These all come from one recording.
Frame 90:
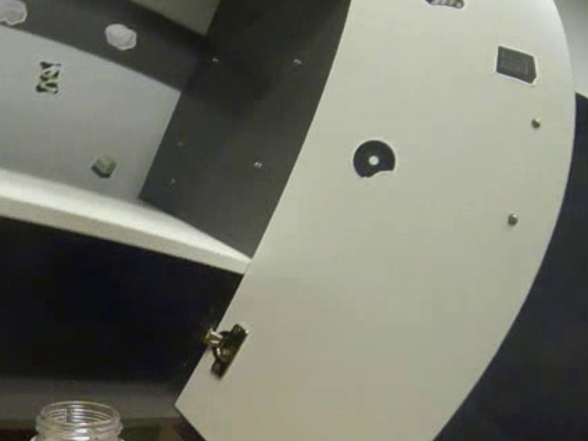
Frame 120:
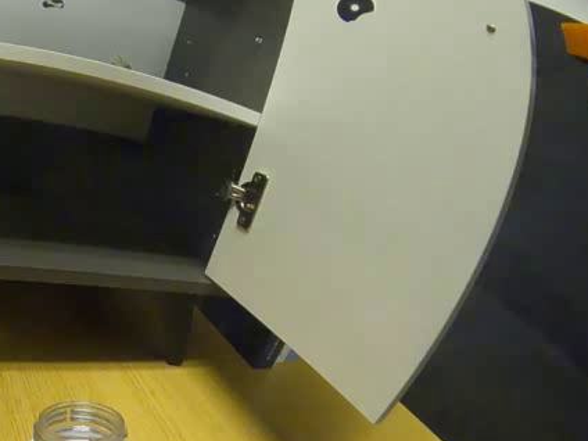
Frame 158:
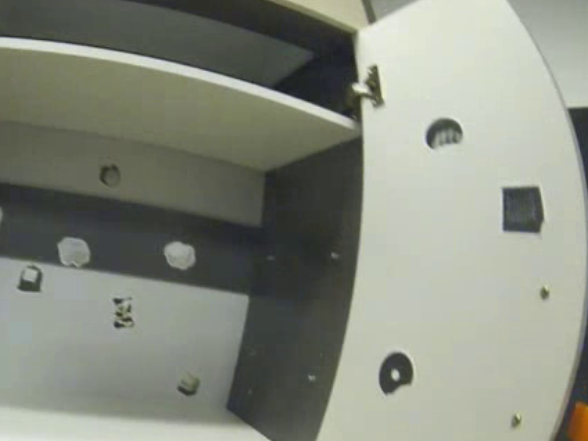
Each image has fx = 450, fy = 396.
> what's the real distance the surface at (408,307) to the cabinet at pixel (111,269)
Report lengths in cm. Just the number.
40.3
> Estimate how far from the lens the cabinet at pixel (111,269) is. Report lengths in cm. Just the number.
57.2
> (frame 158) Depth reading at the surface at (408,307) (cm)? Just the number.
38.8
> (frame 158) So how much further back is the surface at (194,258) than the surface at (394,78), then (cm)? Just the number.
15.5
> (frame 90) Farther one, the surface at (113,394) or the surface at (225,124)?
surface at (225,124)
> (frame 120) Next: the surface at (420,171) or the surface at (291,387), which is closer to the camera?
surface at (420,171)
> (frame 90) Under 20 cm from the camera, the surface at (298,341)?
no
